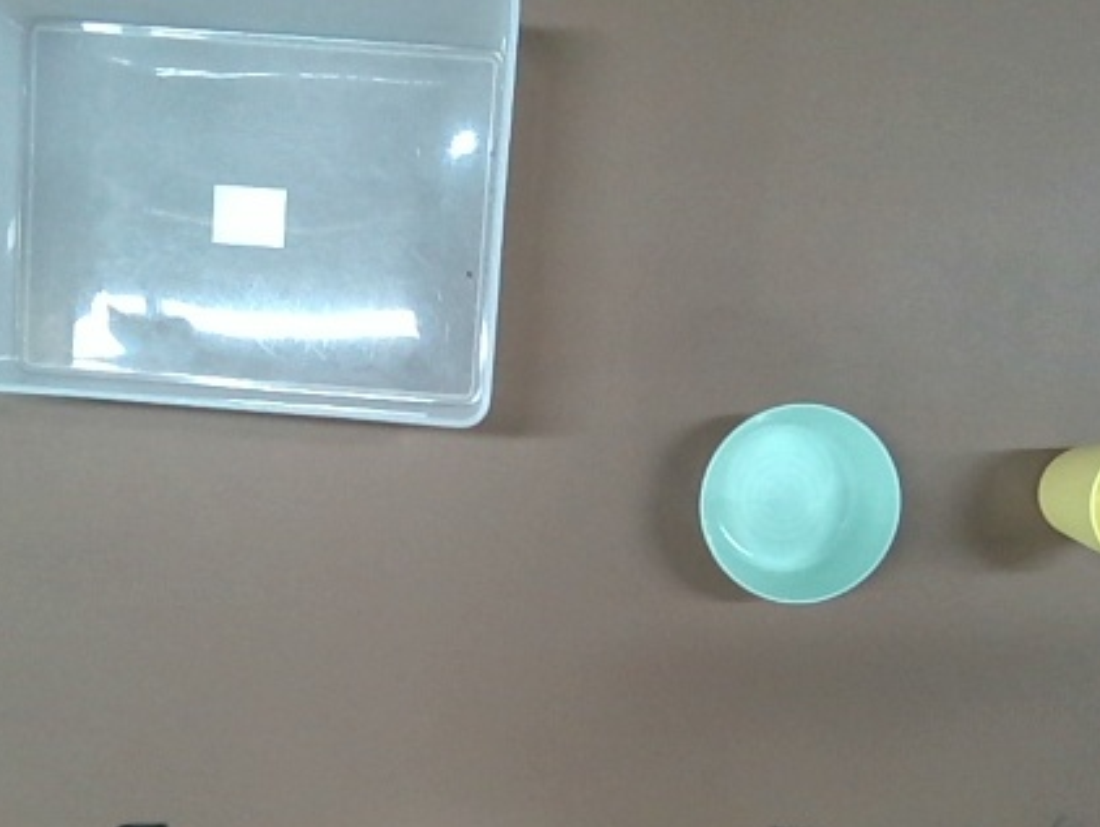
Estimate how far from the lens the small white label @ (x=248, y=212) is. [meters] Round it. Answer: about 0.63 meters
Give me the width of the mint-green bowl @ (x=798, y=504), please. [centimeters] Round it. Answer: about 12 centimeters
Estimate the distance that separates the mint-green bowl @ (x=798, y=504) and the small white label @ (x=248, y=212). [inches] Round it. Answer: about 15 inches
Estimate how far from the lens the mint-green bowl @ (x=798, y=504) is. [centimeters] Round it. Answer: about 64 centimeters
